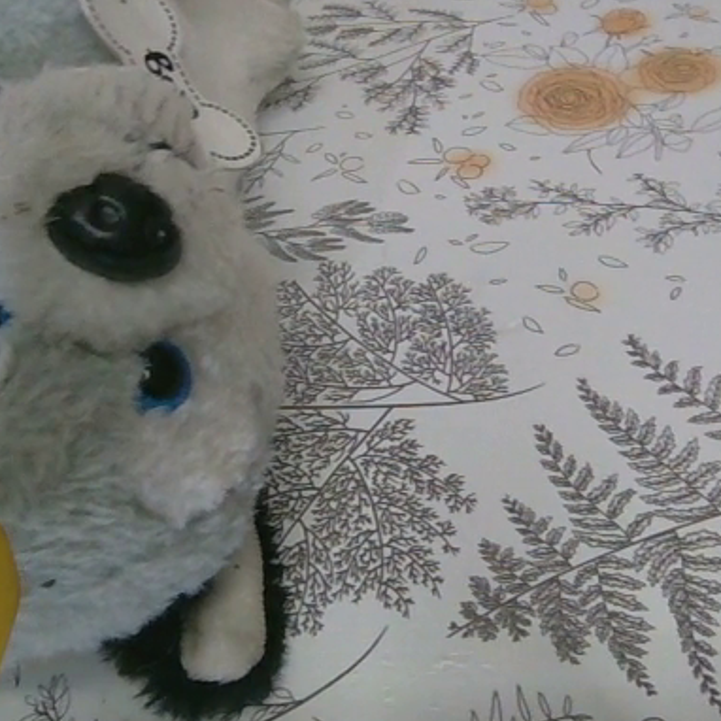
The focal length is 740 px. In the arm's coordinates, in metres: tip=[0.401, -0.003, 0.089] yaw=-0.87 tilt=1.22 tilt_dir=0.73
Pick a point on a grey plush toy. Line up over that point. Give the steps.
Grey plush toy: at (14, 289)
Where the gripper would land: (418, 707)
Offset right in the image ≈ -0.055 m
Offset up in the image ≈ 0.040 m
Image right, in the arm's axes = (cos(yaw), sin(yaw)) = (cos(-0.87), sin(-0.87)) = (0.645, -0.764)
Image up, in the arm's axes = (-sin(yaw), cos(yaw)) = (0.764, 0.645)
Move = offset right × image right + offset up × image up = -0.055 × (0.645, -0.764) + 0.040 × (0.764, 0.645) = (-0.005, 0.068) m
Target = tip + move = (0.401, -0.003) + (-0.005, 0.068) = (0.396, 0.065) m
Distance to move = √((-0.005)² + 0.068²) = 0.068 m
Lined up already (within 0.02 m)? 0.068 ≥ 0.02, so no
